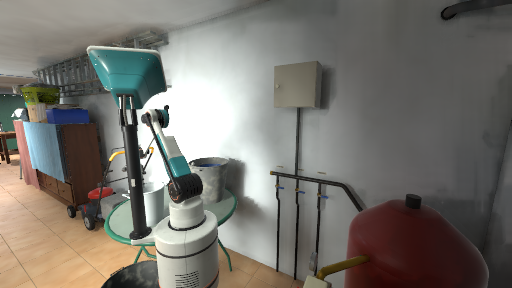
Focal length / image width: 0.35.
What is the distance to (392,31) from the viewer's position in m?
1.139

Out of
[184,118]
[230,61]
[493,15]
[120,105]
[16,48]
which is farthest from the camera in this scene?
[16,48]

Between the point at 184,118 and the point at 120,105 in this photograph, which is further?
the point at 184,118

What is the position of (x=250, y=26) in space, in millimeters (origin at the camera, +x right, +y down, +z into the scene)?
(-45, -966, 1584)

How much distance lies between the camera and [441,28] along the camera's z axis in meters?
1.035

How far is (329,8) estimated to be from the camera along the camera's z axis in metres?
1.284

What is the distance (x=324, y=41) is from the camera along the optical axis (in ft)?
4.353

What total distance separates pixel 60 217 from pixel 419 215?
3.972 m

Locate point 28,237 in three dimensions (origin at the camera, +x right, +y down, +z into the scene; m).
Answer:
(-2.668, 1.096, 2.260)

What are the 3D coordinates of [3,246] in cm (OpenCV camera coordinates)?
(-276.3, 112.2, 210.8)

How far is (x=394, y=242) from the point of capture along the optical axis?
0.827 meters

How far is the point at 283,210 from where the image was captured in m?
1.676

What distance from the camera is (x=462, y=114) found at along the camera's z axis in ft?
3.419

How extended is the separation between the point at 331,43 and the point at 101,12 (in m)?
1.931

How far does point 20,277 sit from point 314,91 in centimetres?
294.7

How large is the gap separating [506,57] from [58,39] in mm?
3895

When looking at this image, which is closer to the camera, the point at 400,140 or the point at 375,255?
the point at 375,255

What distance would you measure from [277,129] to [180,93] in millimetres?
1207

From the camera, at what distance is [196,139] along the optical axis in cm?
208.6

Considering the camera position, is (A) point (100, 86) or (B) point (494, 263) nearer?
(B) point (494, 263)

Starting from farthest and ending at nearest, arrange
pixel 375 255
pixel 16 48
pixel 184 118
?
pixel 16 48 → pixel 184 118 → pixel 375 255

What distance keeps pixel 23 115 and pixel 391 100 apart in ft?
18.644

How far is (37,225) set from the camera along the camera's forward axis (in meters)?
2.498
